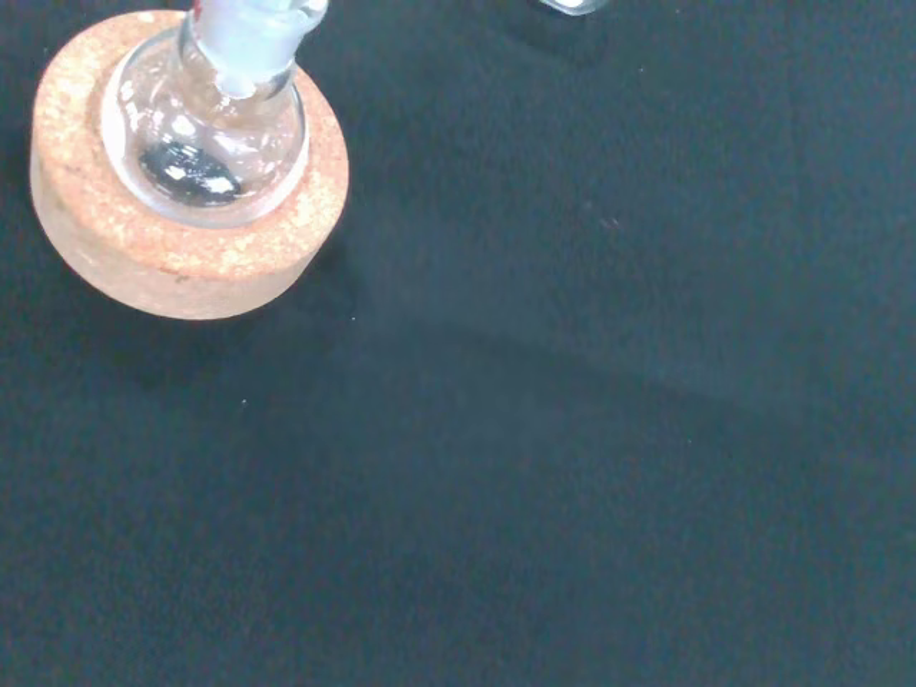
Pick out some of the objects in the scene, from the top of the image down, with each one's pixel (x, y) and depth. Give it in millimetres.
1. clear glass object: [205, 120]; 203 mm
2. cork ring stand: [149, 262]; 209 mm

